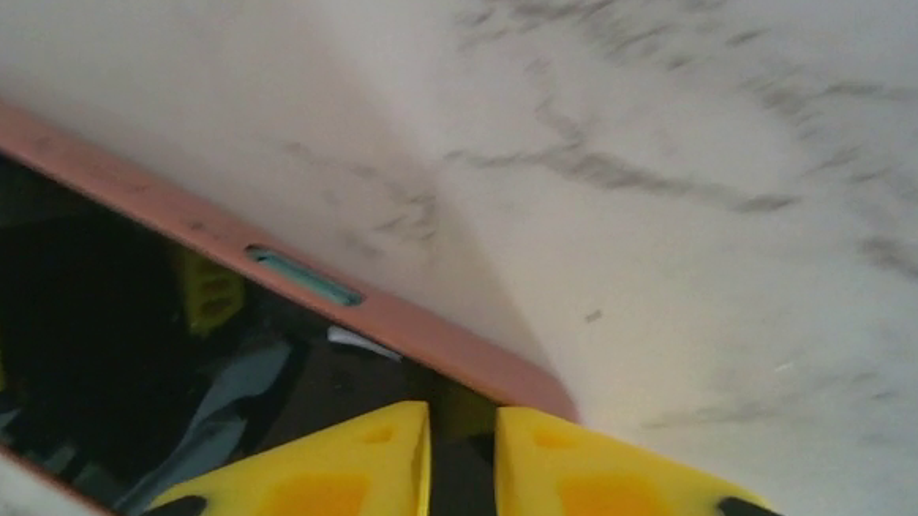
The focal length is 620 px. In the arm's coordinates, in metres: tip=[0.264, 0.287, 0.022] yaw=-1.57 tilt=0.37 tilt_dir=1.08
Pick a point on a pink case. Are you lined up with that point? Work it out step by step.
Pink case: at (147, 201)
Going straight down, the gripper lands at: (464, 437)
Offset right in the image ≈ -0.056 m
Offset up in the image ≈ 0.032 m
Image right, in the arm's axes = (cos(yaw), sin(yaw)) = (cos(-1.57), sin(-1.57)) = (0.001, -1.000)
Image up, in the arm's axes = (-sin(yaw), cos(yaw)) = (1.000, 0.001)
Move = offset right × image right + offset up × image up = -0.056 × (0.001, -1.000) + 0.032 × (1.000, 0.001) = (0.032, 0.056) m
Target = tip + move = (0.264, 0.287) + (0.032, 0.056) = (0.296, 0.343) m
Distance to move = √(0.032² + 0.056²) = 0.064 m
Lined up (within 0.02 m)? 0.064 ≥ 0.02, so no
